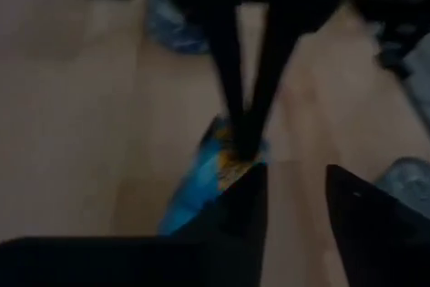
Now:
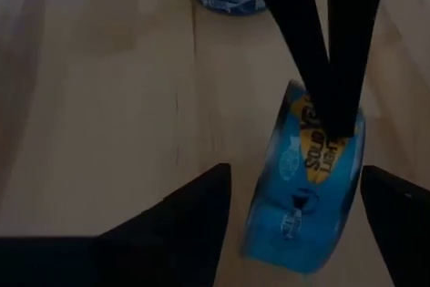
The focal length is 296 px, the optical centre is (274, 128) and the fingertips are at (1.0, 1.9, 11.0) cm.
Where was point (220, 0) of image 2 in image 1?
[169, 37]
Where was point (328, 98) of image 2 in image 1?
[242, 129]
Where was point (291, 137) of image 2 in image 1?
[212, 156]
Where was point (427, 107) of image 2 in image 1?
[329, 158]
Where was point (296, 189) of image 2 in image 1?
[207, 195]
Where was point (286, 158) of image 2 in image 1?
[204, 171]
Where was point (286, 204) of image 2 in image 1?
[197, 206]
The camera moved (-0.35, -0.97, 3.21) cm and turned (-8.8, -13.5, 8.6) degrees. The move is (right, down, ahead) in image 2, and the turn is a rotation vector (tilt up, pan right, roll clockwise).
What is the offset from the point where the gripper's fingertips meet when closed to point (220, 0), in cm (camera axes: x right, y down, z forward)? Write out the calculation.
Same point in image 1: (169, 37)
Lens distortion: small
With the camera's turn undone = (169, 37) rotated by (8.8, 13.5, -8.6) degrees = (223, 4)
Disparity in y = 4 - 0 = 4 px, too small to triangulate
Estimated depth: about 24.6 cm
Right of the camera = (x - centre x) * depth / focal length = (220 - 274) * 24.6 / 296 = -4.5 cm
Down from the camera = (y - centre y) * depth / focal length = (0 - 128) * 24.6 / 296 = -10.6 cm
Offset = (right, down, depth) - fingertips = (-4.5, -10.6, 24.6) - (1.0, 1.9, 11.0) = (-5.5, -12.5, 13.6) cm
Would closing now pinch that exact spot? no
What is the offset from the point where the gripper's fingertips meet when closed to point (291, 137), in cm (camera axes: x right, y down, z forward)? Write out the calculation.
Same point in image 1: (212, 156)
Lens distortion: small
With the camera's turn undone = (212, 156) rotated by (8.8, 13.5, -8.6) degrees = (284, 114)
Disparity in y = 114 - 137 = -23 px
Pixels from centre = 114 - 128 = -14 px
Depth = (focal length * move down - pixels from centre * move ahead) / disparity = (296 * (-0.97) - (-14) * 3.21) / (-23) = (-287.12 - (-44.94)) / (-23) = -242.18 / (-23) = 10.5 cm
Right of the camera = (x - centre x) * depth / focal length = (291 - 274) * 10.5 / 296 = 0.6 cm
Down from the camera = (y - centre y) * depth / focal length = (137 - 128) * 10.5 / 296 = 0.3 cm
Offset = (right, down, depth) - fingertips = (0.6, 0.3, 10.5) - (1.0, 1.9, 11.0) = (-0.4, -1.6, -0.5) cm
Would closing now pinch that exact spot? maybe
